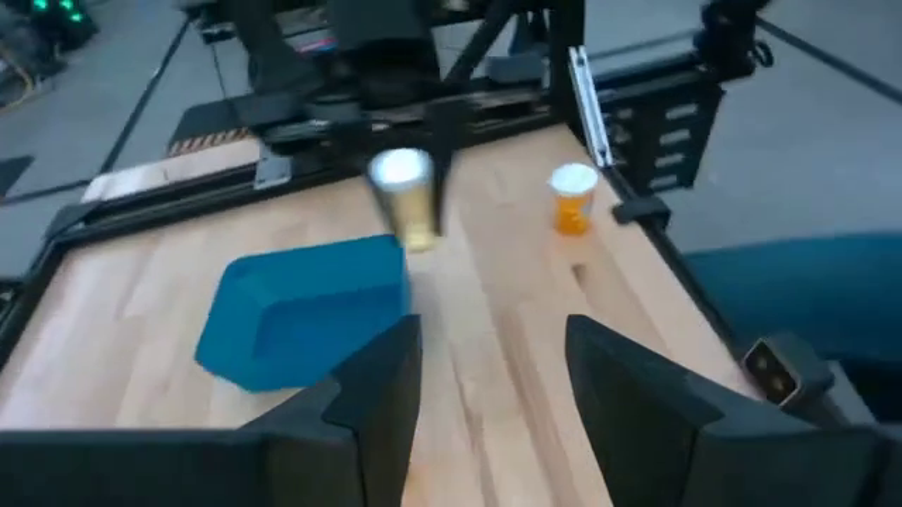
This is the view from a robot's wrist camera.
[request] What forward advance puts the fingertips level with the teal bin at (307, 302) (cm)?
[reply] 34.7 cm.
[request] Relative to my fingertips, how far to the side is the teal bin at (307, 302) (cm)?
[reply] 16.9 cm left.
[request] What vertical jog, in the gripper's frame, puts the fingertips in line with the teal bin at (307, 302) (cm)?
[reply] 15.7 cm down.
